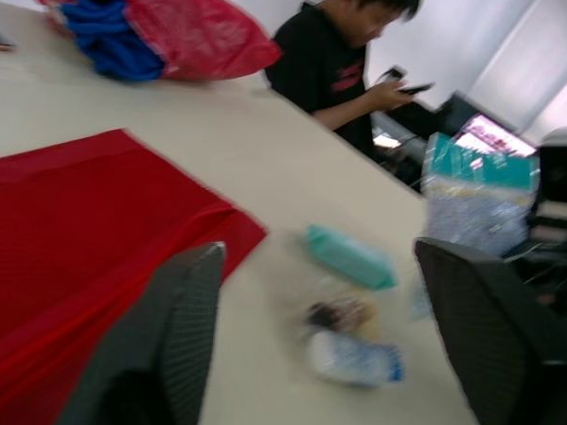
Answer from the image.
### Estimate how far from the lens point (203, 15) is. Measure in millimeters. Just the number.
502

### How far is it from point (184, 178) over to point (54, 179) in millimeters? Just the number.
108

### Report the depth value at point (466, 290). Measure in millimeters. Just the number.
77

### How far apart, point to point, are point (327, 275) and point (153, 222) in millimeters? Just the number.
157

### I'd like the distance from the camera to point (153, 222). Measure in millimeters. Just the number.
263

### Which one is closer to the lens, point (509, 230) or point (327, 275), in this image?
point (509, 230)

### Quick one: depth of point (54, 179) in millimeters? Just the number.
248

